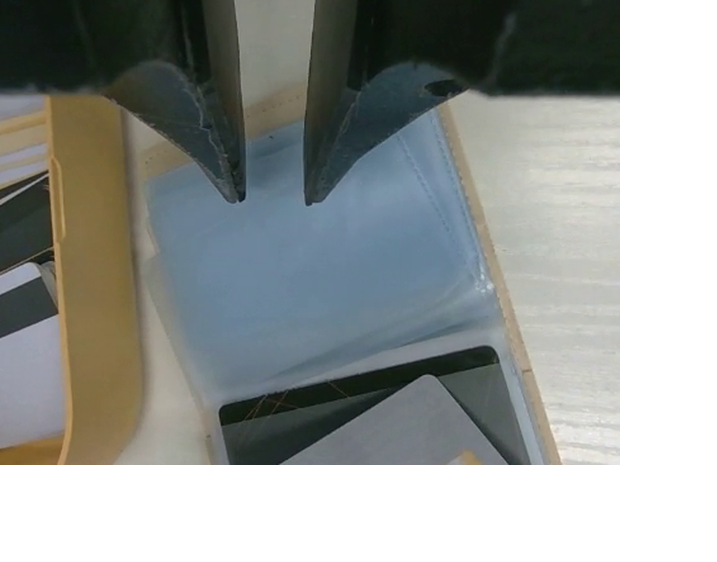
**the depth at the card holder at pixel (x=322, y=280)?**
approx. 164 millimetres

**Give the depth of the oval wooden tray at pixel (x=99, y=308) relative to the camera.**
approx. 164 millimetres

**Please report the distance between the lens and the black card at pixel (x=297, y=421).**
approx. 163 millimetres

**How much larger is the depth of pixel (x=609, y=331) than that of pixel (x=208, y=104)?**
approx. 70 millimetres

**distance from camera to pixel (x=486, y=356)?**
approx. 151 millimetres

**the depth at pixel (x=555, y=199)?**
approx. 158 millimetres

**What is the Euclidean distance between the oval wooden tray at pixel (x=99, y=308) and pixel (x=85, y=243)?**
approx. 20 millimetres

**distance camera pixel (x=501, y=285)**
approx. 158 millimetres

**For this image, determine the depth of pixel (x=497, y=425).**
approx. 148 millimetres

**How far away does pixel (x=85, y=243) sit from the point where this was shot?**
approx. 163 millimetres

